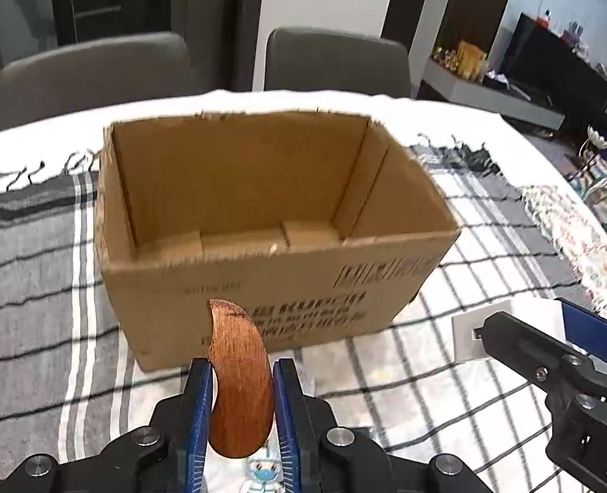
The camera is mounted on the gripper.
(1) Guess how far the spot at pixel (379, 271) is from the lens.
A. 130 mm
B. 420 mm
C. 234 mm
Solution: C
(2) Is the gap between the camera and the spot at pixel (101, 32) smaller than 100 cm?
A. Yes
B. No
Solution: B
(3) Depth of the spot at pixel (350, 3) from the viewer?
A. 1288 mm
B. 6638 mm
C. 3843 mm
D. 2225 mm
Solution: A
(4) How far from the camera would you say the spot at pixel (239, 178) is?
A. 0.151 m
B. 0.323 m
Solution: B
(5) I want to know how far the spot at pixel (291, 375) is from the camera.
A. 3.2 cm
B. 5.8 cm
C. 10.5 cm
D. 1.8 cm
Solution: C
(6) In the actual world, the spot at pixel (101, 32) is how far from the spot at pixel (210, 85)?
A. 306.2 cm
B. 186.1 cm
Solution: B
